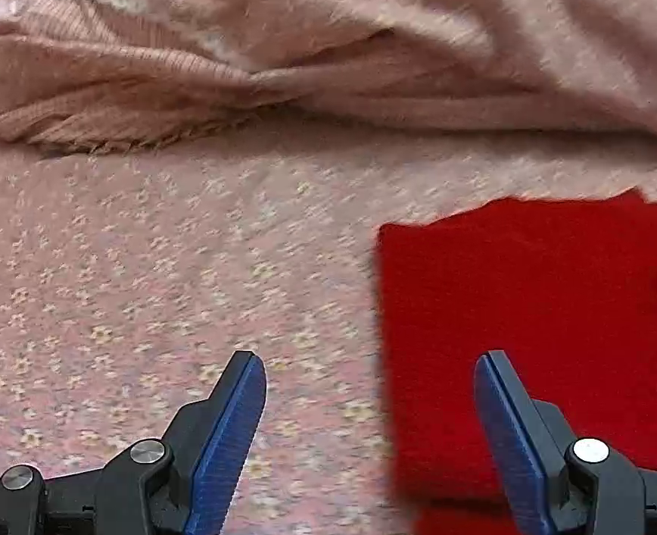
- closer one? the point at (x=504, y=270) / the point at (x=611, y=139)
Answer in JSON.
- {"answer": "point at (x=504, y=270)"}
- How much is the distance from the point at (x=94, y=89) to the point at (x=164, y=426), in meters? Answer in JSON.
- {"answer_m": 0.272}
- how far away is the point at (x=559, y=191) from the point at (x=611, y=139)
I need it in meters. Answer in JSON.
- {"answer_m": 0.119}
